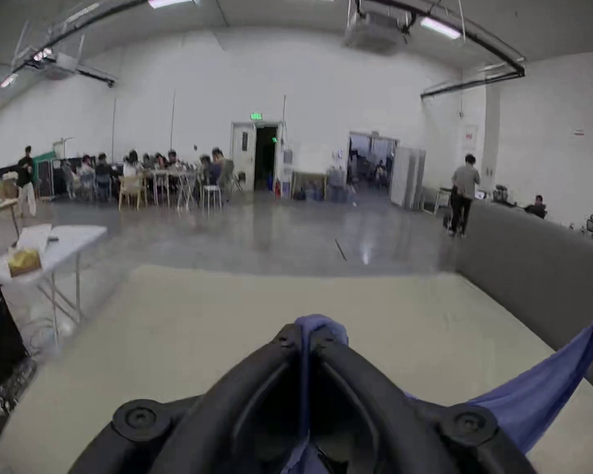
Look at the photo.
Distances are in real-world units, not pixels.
the point at (295, 95) / the point at (347, 103) distance:
1.61 m
the point at (295, 95) distance from viewpoint:
6.07 m
sensor-to-point at (170, 142) distance:
6.20 m
the point at (200, 37) z-depth:
5.11 m
the point at (346, 222) camera distance:
4.49 m
the point at (167, 132) or the point at (289, 242) farther away:
the point at (167, 132)
